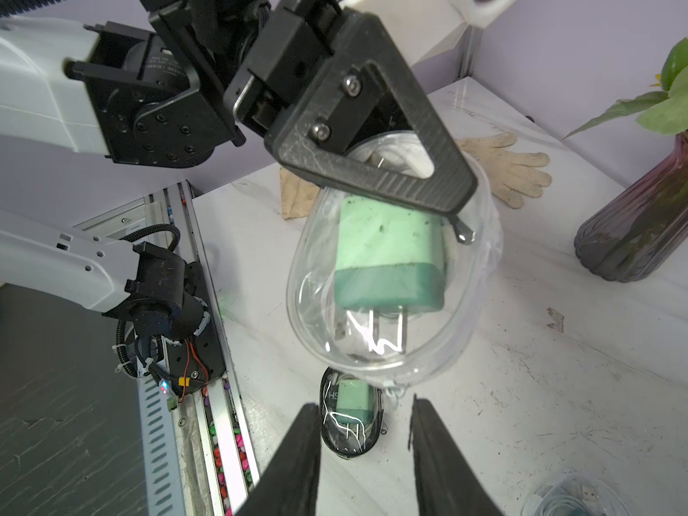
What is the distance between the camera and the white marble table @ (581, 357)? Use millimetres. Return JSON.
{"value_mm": 366}
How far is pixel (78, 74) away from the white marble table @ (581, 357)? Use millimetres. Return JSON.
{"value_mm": 550}
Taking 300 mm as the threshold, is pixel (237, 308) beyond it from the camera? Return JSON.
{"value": true}
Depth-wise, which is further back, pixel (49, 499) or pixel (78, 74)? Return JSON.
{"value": "pixel (49, 499)"}
